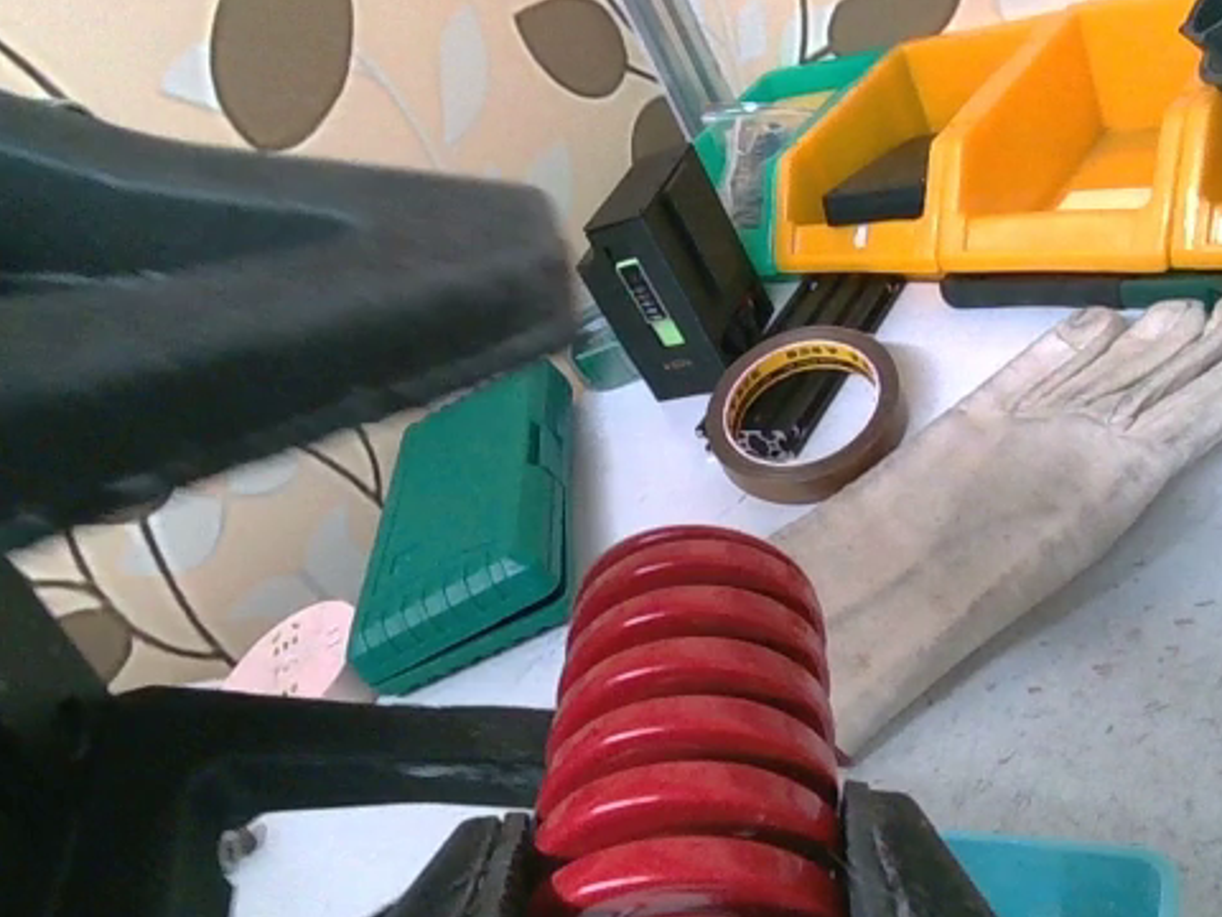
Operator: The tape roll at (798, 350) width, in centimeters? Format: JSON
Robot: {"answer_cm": 9.7}
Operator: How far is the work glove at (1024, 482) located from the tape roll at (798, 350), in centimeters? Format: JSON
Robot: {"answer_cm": 16.6}
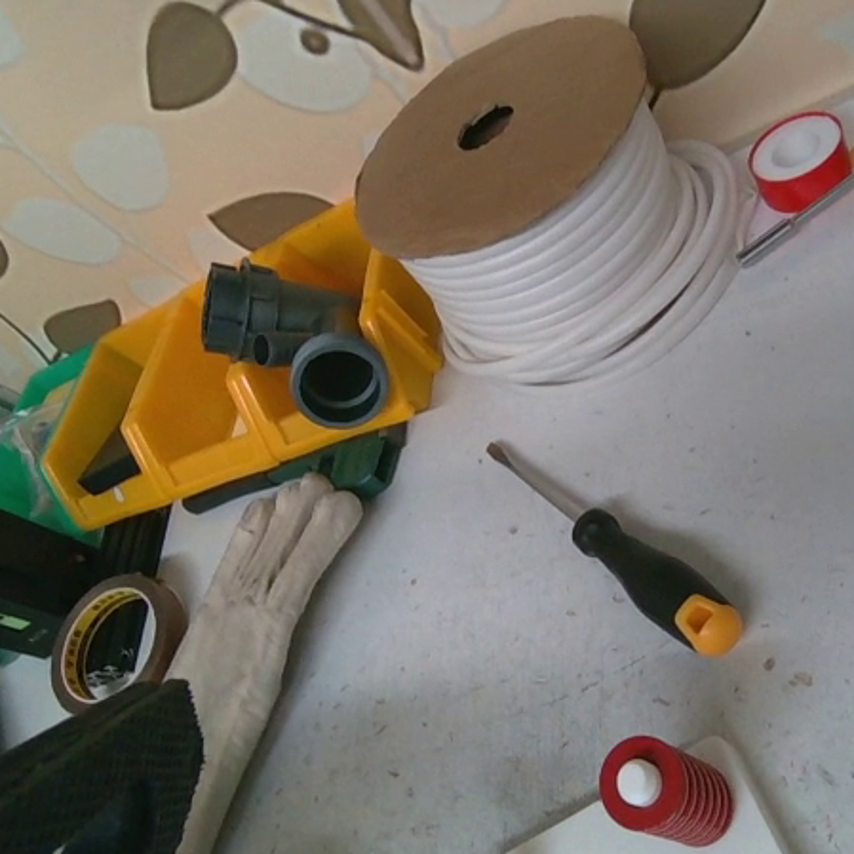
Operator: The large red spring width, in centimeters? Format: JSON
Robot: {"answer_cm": 2.7}
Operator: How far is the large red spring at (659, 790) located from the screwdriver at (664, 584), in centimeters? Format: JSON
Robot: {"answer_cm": 9.7}
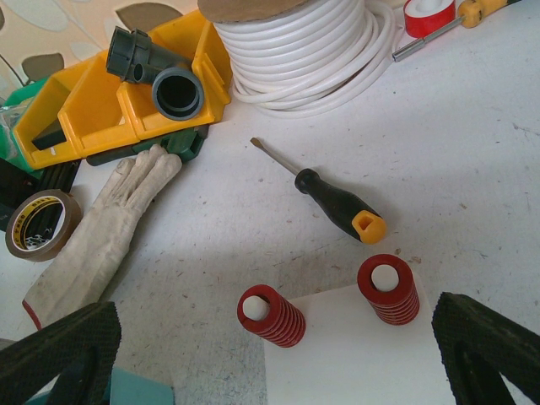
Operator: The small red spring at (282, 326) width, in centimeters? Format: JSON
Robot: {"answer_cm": 2.6}
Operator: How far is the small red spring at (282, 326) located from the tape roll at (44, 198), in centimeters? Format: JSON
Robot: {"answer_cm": 41.3}
